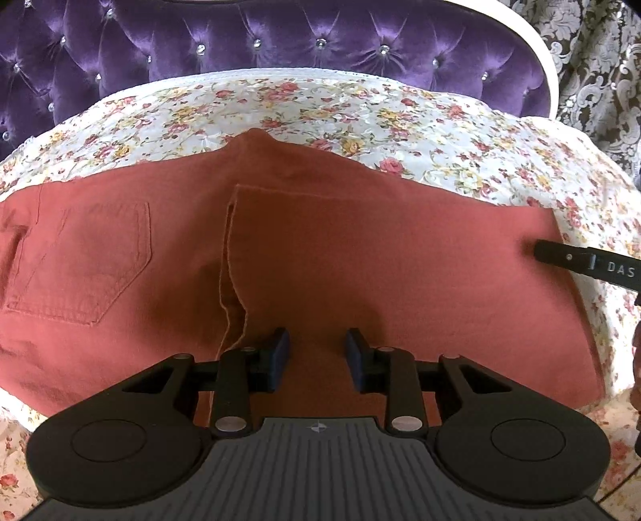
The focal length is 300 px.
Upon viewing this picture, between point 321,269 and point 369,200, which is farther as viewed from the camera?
point 369,200

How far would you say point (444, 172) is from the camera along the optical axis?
0.845 feet

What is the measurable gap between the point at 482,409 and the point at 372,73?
466mm

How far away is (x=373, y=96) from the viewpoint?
342mm

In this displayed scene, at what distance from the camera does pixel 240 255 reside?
0.158 m

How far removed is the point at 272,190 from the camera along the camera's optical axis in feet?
0.582

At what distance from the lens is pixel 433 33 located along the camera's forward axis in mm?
323

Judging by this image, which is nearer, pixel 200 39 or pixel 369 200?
pixel 369 200

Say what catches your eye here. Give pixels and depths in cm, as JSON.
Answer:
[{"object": "floral bedspread", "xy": [400, 116], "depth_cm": 31.5}]

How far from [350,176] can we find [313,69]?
28.8 centimetres

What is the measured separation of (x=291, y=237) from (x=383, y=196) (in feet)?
0.236

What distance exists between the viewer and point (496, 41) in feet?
1.035

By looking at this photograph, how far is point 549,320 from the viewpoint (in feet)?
0.533

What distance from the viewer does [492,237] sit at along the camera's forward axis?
19.0 cm

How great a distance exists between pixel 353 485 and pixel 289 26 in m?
0.492

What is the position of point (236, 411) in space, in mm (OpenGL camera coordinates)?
(-21, -36, -68)

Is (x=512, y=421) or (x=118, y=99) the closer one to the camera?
(x=512, y=421)

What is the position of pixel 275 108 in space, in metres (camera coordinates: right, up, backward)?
(-0.049, 0.182, -0.301)
